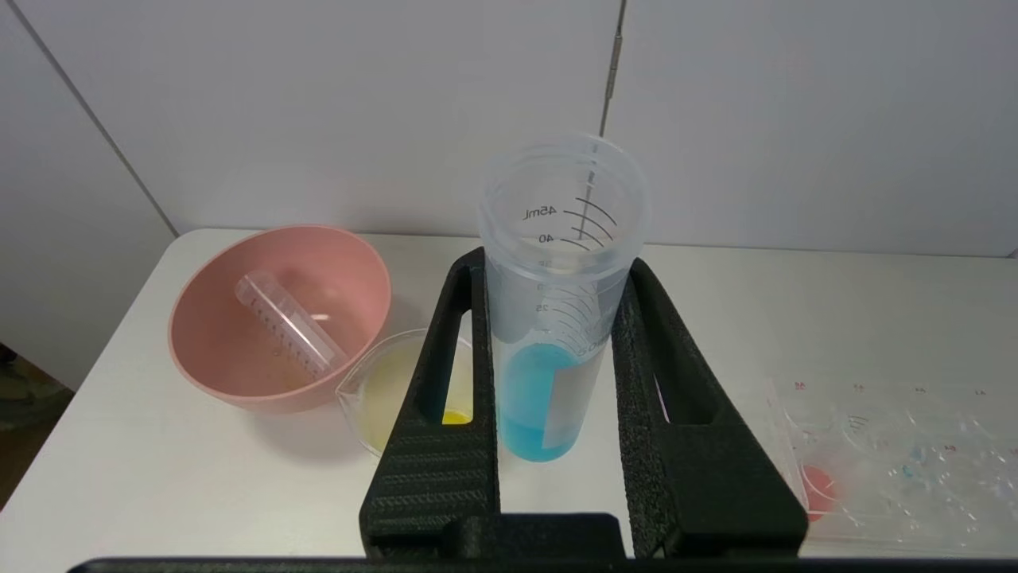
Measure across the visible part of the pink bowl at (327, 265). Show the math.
True size ≈ 14.8 cm
Opposite edges: (217, 397), (342, 230)
Apparent size = √((342 − 217)² + (397 − 230)²) = 209 px
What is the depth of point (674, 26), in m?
0.331
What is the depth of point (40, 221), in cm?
49.6
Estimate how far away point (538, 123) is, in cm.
39.4
